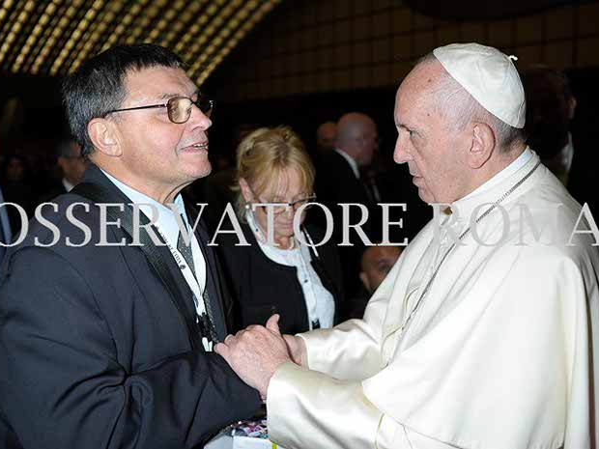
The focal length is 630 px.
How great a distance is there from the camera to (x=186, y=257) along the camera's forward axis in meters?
2.22

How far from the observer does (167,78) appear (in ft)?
6.83

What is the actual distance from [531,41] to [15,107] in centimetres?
1330

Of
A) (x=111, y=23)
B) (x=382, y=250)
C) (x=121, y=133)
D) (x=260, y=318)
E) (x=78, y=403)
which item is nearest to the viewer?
(x=78, y=403)

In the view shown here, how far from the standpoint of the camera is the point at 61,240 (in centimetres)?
176

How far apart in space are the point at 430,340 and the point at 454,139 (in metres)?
0.65

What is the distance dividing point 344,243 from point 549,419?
3.28m

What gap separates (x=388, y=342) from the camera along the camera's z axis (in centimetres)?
255

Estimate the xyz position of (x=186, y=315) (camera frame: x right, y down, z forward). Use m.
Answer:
(-0.35, 0.29, 1.97)

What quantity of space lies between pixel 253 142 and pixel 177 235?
1374mm

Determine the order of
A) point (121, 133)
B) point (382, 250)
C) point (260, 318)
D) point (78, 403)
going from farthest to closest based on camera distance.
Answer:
1. point (382, 250)
2. point (260, 318)
3. point (121, 133)
4. point (78, 403)

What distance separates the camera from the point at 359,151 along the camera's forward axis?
620 centimetres

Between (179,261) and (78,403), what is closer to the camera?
(78,403)

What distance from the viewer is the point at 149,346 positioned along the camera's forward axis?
1852 mm

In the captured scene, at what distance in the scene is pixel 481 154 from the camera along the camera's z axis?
6.82ft

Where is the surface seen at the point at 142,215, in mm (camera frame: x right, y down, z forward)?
(-509, -28, 2031)

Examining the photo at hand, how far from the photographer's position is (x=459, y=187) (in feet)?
7.16

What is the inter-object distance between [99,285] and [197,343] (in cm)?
41

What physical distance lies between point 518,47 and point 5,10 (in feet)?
60.0

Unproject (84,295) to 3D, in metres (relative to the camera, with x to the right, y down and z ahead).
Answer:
(-0.59, 0.20, 1.72)

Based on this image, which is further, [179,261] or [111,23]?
[111,23]

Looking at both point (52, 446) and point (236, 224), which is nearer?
point (52, 446)

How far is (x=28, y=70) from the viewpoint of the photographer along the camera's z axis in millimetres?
27016
